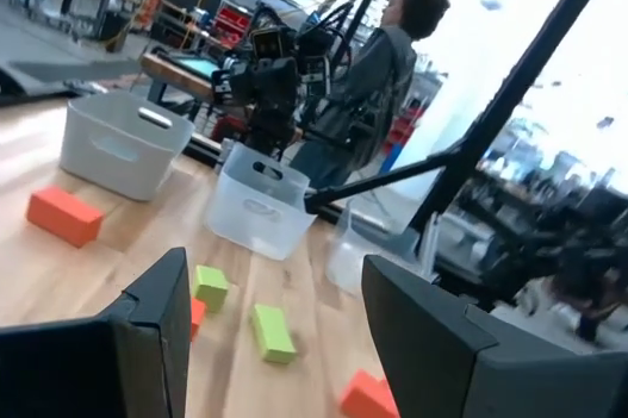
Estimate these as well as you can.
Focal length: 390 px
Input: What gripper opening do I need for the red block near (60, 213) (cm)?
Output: 4.0 centimetres.
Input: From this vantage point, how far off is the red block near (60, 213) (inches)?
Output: 14.2 inches.
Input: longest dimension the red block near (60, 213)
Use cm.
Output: 6.7 centimetres.
